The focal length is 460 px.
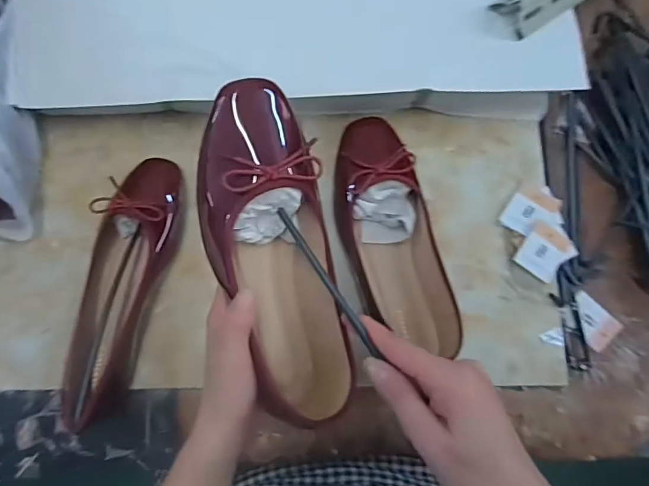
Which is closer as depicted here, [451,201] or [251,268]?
[251,268]

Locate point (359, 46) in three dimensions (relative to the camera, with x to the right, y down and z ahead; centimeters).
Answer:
(3.3, -20.8, 49.6)

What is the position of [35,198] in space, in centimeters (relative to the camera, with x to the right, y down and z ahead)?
(-30.5, -4.7, 45.6)

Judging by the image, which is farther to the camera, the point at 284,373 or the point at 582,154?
the point at 582,154

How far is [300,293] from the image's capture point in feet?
1.194

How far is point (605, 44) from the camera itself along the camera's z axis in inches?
22.07

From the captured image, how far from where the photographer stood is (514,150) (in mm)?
513

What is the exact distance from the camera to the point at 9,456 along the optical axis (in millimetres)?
423

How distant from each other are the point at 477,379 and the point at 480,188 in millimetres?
274

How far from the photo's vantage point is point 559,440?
0.465m

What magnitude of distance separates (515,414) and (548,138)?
29.7 centimetres

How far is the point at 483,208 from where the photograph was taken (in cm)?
50.2

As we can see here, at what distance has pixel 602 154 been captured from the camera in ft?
1.721

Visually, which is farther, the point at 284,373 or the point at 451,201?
the point at 451,201

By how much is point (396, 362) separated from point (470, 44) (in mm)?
344

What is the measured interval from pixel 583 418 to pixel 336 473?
24.9 centimetres

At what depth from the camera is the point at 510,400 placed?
46.5cm

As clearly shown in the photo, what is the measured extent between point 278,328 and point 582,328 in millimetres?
322

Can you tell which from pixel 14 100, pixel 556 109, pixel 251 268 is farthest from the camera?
pixel 556 109

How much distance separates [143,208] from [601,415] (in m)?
0.489

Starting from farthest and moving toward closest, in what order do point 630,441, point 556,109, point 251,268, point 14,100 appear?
point 556,109 > point 630,441 > point 14,100 > point 251,268

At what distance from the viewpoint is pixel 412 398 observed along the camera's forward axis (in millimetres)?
282

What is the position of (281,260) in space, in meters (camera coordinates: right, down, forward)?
(-0.036, 0.014, 0.357)
